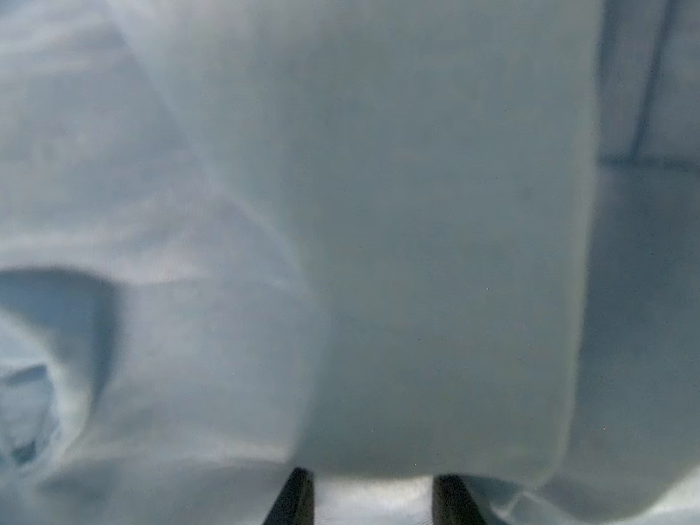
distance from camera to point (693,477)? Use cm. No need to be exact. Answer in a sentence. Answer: The depth of point (693,477) is 8 cm.
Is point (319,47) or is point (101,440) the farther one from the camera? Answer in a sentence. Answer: Out of point (319,47) and point (101,440), the one further from the camera is point (101,440).
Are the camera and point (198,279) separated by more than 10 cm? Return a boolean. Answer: False
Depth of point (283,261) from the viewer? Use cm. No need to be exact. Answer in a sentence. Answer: Point (283,261) lies at roughly 7 cm from the camera.
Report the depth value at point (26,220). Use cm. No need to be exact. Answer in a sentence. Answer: The distance between the lens and point (26,220) is 6 cm.
